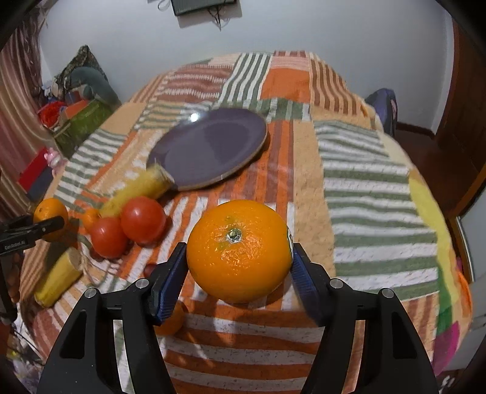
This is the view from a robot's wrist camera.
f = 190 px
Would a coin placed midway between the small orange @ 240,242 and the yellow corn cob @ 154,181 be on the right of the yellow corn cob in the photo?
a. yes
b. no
a. yes
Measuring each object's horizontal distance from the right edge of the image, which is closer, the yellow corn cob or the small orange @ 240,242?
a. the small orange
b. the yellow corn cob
a. the small orange
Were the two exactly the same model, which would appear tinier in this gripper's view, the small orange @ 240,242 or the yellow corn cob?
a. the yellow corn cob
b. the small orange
a. the yellow corn cob
